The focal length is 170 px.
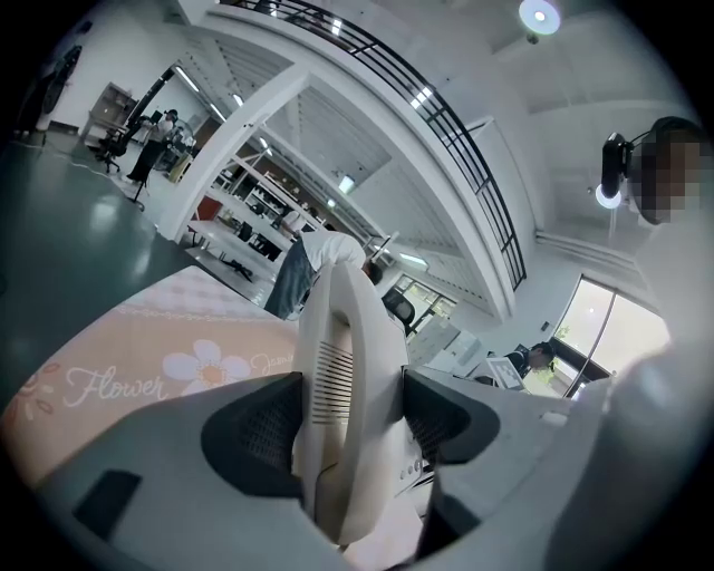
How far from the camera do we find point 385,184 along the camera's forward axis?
105.67 inches

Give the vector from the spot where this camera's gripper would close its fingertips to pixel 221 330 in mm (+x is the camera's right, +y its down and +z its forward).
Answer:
(-337, 54, 236)

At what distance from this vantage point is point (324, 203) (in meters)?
5.44

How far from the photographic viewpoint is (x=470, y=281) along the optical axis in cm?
314.4

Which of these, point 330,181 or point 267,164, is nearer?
point 330,181

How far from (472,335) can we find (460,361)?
610 millimetres

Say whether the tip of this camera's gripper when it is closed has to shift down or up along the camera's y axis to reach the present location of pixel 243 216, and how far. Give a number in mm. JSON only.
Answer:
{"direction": "up", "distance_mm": 788}

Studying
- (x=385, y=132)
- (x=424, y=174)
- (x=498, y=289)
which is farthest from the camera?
(x=498, y=289)

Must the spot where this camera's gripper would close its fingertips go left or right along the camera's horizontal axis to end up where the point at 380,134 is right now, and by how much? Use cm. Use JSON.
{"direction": "right", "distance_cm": 26.9}

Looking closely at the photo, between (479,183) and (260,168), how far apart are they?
20.345 ft

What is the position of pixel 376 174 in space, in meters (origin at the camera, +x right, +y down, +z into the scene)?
(0.336, -1.760, 2.325)

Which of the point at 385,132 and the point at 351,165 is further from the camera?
the point at 351,165

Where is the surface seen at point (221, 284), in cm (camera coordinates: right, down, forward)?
(-44.5, -0.8, 47.7)

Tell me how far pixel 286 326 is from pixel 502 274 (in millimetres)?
3169

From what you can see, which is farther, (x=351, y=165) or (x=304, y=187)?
(x=304, y=187)

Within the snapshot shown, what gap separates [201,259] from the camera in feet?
5.90

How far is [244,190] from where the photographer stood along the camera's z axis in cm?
496.4

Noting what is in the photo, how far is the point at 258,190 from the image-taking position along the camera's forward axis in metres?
4.95

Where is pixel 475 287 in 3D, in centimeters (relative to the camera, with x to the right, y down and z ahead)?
(255.9, -0.4, 312.6)

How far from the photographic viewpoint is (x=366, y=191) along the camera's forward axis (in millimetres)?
3347

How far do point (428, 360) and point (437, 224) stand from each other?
105.91 inches

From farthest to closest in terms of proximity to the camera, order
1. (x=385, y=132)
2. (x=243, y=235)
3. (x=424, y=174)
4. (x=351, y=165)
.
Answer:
(x=351, y=165) → (x=243, y=235) → (x=424, y=174) → (x=385, y=132)

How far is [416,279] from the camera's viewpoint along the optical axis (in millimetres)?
4866

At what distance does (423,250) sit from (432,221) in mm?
871

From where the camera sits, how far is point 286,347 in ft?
1.58

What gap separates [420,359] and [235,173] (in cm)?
830.1

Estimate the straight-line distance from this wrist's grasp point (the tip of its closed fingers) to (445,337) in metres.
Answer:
3.87
